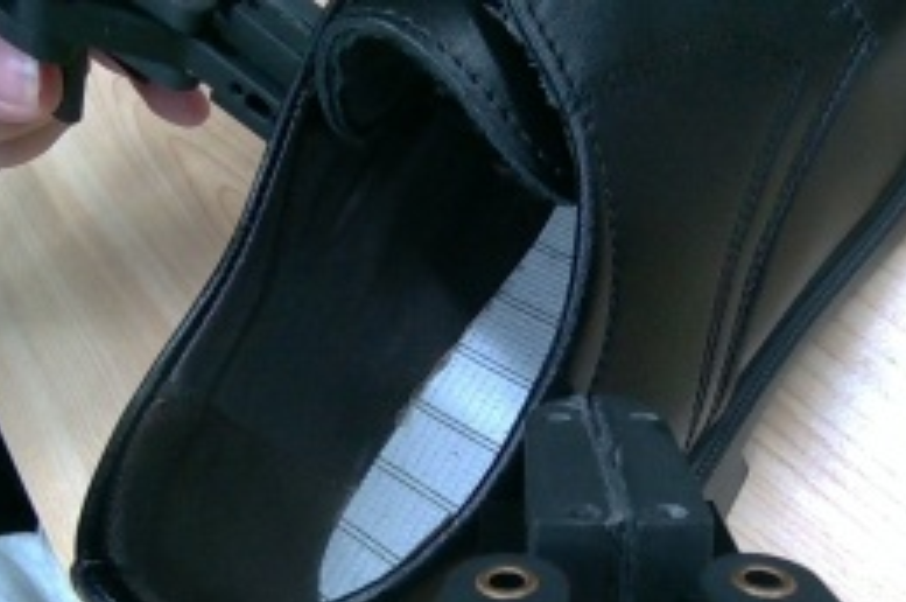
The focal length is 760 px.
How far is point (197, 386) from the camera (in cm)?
15.1
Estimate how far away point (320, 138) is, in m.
0.15
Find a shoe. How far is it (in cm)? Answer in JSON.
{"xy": [362, 372], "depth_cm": 18.2}
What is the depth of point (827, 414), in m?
0.16
